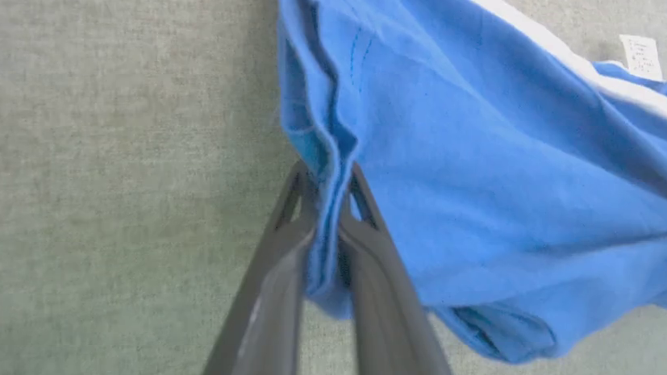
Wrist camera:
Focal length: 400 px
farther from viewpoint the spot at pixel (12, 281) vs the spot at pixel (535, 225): The spot at pixel (535, 225)
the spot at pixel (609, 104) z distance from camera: 19 centimetres
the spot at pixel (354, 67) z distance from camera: 13 centimetres
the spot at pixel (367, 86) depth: 13 centimetres
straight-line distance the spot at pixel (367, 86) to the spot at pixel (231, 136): 5 centimetres
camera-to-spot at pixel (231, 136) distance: 13 centimetres
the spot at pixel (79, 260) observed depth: 11 centimetres
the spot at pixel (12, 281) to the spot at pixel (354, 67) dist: 12 centimetres
